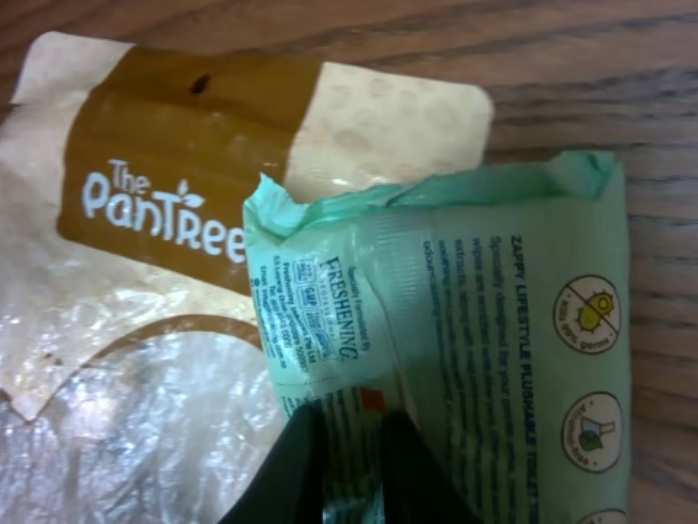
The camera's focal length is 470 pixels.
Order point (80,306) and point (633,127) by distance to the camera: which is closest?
point (633,127)

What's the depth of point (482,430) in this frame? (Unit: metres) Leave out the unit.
0.082

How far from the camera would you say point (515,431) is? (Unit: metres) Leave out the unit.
0.080

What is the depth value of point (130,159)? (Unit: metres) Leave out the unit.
0.129

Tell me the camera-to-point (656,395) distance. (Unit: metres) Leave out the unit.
0.096

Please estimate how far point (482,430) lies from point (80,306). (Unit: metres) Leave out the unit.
0.112

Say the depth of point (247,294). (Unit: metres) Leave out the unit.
0.121

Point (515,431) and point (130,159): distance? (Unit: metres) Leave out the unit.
0.115

